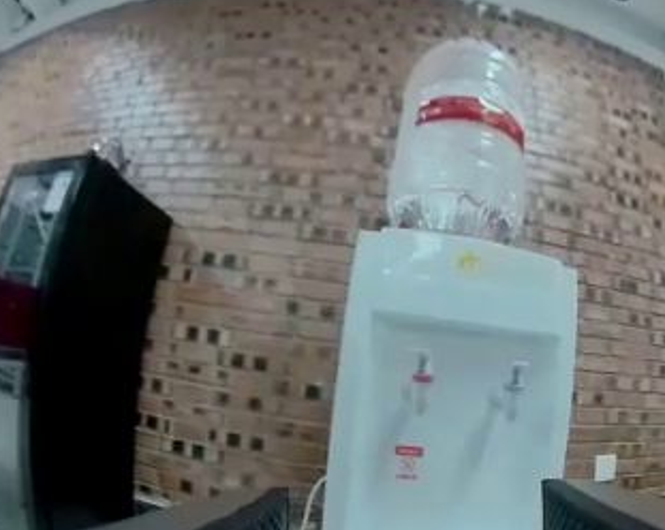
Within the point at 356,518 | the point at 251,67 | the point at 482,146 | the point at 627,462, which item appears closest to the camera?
the point at 356,518

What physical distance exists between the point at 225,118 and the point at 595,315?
59.95 inches

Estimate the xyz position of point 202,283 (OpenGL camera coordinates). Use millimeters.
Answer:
(-422, -50, -1065)

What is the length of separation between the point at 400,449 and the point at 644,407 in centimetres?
110.0

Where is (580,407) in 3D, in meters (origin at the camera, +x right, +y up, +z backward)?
(0.785, -0.445, -0.761)

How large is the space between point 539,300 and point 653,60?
83.59 inches

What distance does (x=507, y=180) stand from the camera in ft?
1.520

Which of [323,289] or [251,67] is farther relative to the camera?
[251,67]

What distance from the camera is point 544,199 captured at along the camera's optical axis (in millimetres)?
986

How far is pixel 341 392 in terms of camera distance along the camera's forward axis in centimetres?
34.0

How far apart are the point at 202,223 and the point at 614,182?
1.543m

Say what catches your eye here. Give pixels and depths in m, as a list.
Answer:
- dispenser [452,383]: 0.339 m

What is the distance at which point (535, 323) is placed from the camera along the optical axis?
333 mm

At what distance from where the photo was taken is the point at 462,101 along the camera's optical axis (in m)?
0.491

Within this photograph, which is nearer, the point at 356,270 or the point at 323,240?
the point at 356,270

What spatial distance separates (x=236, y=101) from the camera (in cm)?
126.2

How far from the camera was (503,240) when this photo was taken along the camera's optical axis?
476 millimetres

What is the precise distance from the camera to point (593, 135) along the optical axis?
104.2cm
